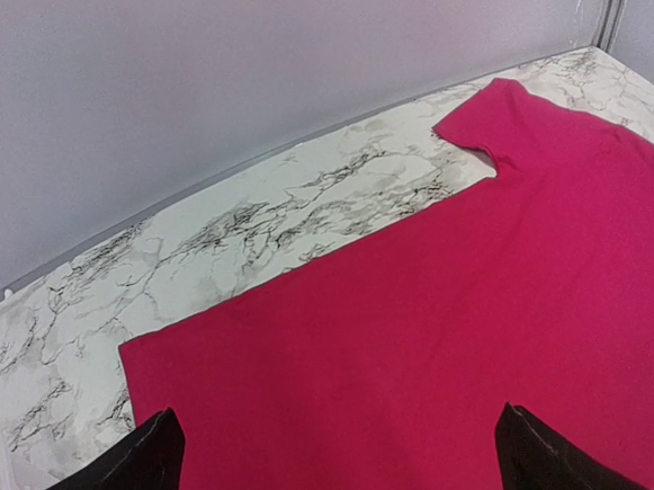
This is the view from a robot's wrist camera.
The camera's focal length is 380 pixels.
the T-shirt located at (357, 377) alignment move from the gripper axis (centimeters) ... right 1 / down 12
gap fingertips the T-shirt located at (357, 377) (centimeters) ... 19
